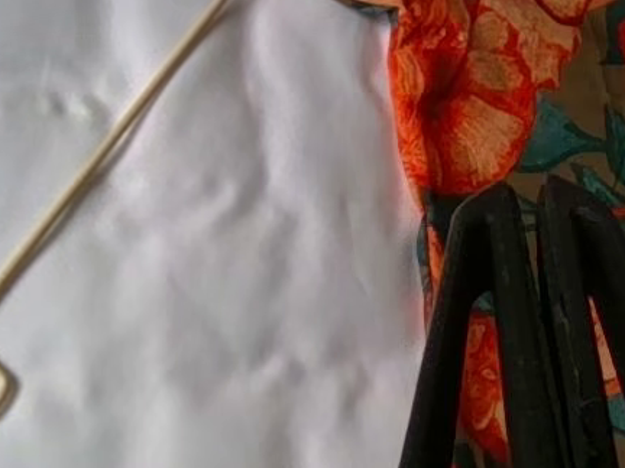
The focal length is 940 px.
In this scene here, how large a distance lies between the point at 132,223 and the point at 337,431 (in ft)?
0.386

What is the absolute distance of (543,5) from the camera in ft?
1.558

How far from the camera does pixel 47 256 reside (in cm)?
38.0

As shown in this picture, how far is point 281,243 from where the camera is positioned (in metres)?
0.402

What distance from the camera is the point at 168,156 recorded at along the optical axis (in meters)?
0.406

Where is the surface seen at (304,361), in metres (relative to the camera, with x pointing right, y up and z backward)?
(-0.002, -0.052, -0.386)

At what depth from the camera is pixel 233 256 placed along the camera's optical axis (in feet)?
1.298

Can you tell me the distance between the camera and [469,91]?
17.63 inches

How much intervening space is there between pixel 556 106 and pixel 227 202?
0.566ft

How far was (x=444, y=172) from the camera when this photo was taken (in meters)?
0.427

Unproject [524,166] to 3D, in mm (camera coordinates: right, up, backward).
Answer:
(102, 32, -442)

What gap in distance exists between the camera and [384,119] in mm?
438

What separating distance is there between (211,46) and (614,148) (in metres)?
0.199

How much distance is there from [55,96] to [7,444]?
143mm

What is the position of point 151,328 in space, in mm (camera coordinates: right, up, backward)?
(-62, -37, -378)

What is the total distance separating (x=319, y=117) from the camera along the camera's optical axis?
1.410ft

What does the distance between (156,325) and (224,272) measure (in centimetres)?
3.5
